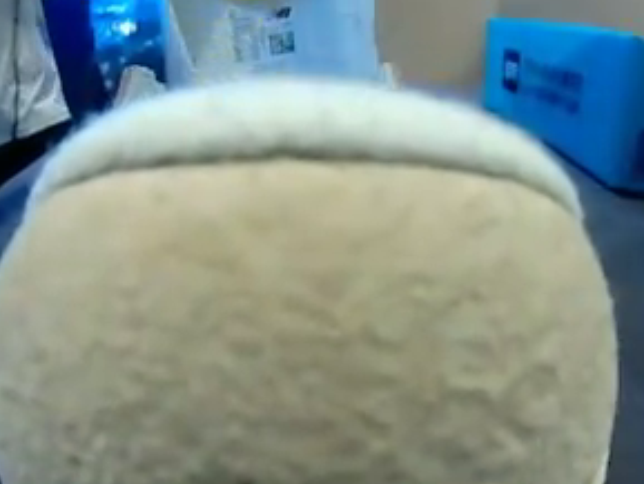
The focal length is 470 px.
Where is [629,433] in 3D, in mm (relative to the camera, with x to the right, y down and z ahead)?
(117, 67, 138)

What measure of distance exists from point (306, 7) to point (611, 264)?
0.738ft

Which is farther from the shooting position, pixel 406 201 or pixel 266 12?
pixel 266 12

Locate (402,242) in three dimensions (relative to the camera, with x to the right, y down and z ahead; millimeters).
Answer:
(8, 0, 44)

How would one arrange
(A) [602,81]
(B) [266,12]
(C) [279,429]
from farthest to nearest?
(A) [602,81] → (B) [266,12] → (C) [279,429]

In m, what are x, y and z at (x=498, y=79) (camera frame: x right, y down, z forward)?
(0.242, -0.236, 0.601)

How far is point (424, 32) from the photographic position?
1.755 metres

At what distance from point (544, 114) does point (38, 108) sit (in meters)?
0.964

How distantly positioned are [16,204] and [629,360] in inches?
20.20

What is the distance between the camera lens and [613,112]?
0.344 meters

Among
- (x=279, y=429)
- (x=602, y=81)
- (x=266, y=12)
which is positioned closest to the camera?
(x=279, y=429)

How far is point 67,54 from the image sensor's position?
5.682 ft

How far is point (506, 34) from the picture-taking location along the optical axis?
0.551 meters

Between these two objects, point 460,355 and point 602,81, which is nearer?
point 460,355

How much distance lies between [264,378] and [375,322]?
0.038 feet

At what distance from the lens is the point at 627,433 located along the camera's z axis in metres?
0.138

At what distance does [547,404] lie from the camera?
44 mm

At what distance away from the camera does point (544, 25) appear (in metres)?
0.446

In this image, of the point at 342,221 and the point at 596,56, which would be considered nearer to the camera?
the point at 342,221

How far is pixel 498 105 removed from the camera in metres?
0.616

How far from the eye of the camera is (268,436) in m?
0.040

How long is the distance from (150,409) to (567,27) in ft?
1.665

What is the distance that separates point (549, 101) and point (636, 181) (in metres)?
0.153
